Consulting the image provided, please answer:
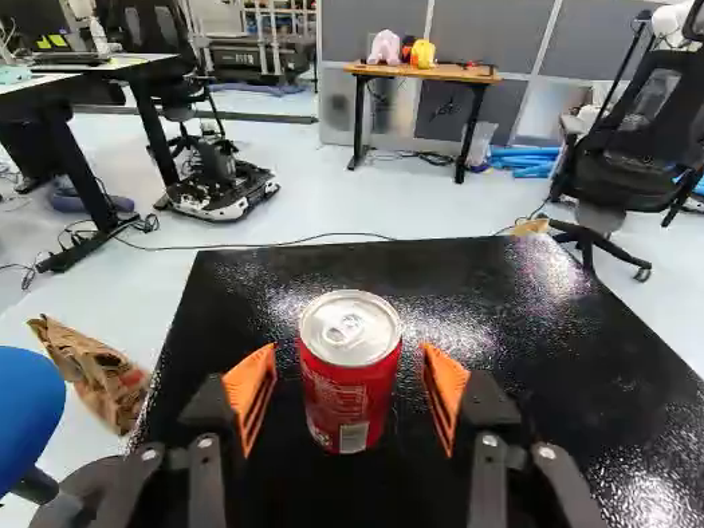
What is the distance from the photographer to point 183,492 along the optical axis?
0.334ft

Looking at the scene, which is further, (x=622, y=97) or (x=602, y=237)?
(x=602, y=237)

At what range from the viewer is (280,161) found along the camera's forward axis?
2.824 metres

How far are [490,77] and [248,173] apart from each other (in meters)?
1.721

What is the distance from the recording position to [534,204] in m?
2.372

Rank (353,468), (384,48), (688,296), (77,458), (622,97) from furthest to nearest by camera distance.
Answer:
1. (384,48)
2. (688,296)
3. (622,97)
4. (77,458)
5. (353,468)

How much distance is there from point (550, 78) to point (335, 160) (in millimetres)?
1763

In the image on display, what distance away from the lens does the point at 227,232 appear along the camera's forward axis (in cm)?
191.0

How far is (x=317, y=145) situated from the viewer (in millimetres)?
3185

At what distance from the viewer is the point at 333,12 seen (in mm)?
2575

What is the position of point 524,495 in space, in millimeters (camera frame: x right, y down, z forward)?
(61, 81, 104)

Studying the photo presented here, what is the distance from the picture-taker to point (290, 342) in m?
0.287

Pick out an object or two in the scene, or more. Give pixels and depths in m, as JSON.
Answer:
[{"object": "red soda can", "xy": [352, 379], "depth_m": 0.153}, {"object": "mini-fridge", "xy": [507, 310], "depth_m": 0.330}]

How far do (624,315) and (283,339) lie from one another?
0.345 meters

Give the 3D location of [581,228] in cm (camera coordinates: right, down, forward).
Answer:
(120.3, -18.2, 172.9)

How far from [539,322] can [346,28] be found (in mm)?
2955

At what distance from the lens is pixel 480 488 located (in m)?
0.096

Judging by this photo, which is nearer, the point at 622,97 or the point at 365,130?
the point at 622,97
